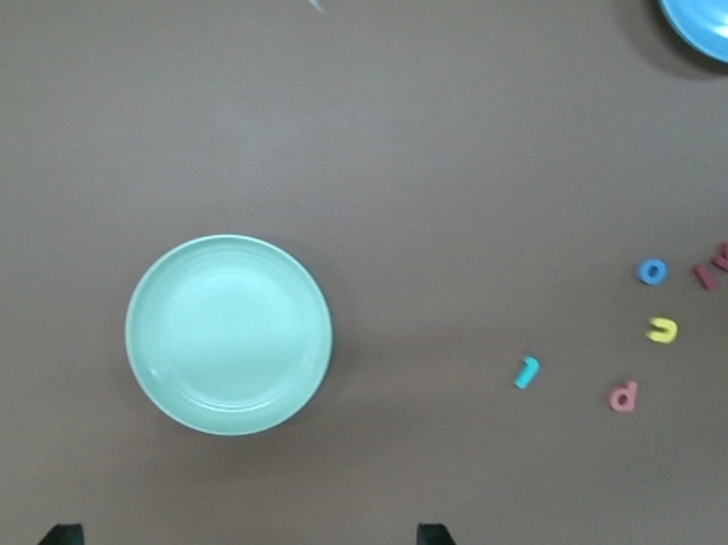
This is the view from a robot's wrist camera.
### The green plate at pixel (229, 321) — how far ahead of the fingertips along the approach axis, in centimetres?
40.0 centimetres

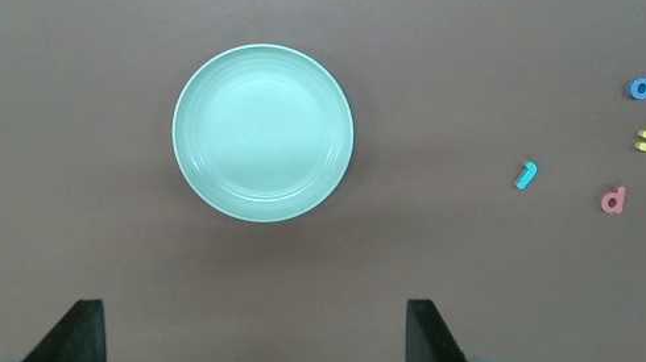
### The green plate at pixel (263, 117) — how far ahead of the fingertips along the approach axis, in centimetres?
41.5 centimetres

